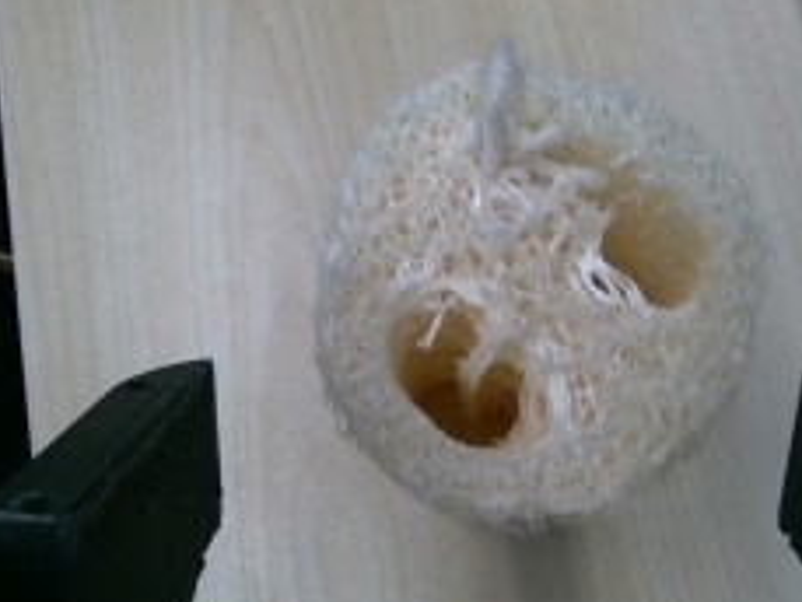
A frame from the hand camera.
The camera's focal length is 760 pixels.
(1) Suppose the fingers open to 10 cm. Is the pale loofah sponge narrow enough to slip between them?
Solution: yes
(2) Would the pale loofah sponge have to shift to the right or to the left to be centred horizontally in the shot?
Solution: left
